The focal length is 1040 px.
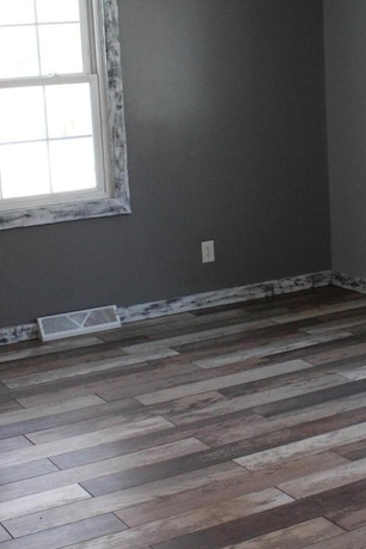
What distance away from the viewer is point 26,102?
19.1 ft

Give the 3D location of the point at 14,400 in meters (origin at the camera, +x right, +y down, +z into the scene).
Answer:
(-0.79, 0.59, 5.02)

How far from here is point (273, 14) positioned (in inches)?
249

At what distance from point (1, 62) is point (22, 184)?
2.25 ft

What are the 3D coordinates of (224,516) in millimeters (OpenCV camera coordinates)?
(145, 835, 3634)

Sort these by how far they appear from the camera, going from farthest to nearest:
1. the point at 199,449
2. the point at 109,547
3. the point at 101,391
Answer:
the point at 101,391, the point at 199,449, the point at 109,547

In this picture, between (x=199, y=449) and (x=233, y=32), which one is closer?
(x=199, y=449)

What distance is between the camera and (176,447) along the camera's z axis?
4.30m

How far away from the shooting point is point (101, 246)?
6094 millimetres

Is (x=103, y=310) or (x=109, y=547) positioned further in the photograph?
(x=103, y=310)

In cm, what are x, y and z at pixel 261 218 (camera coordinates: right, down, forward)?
(49, -36, 652)

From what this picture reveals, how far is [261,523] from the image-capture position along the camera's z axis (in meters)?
3.56

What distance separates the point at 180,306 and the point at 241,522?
2.86 m

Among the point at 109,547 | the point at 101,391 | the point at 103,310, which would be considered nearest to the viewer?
the point at 109,547

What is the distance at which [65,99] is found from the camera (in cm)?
591

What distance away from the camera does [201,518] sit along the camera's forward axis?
11.9 ft

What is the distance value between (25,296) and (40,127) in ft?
3.14

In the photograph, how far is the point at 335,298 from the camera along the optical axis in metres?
6.45

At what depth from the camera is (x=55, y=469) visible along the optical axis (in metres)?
4.18

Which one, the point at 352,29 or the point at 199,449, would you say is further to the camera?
the point at 352,29

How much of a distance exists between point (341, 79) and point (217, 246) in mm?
1322

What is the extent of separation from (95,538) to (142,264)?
2829 mm

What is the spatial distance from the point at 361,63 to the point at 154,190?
149 centimetres
